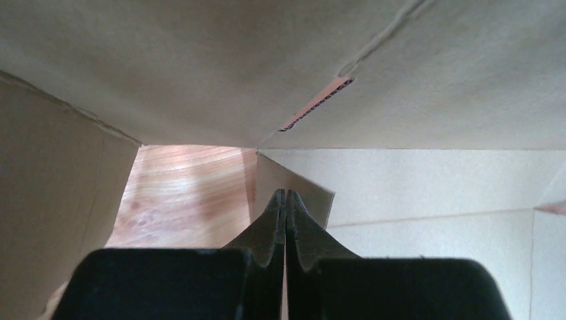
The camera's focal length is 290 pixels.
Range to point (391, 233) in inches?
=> 8.9
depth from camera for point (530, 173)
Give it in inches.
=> 10.3
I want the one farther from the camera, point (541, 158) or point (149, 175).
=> point (541, 158)
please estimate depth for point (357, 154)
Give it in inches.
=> 8.4
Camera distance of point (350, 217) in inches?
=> 8.5
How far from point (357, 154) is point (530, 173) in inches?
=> 7.1
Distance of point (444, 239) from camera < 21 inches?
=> Yes
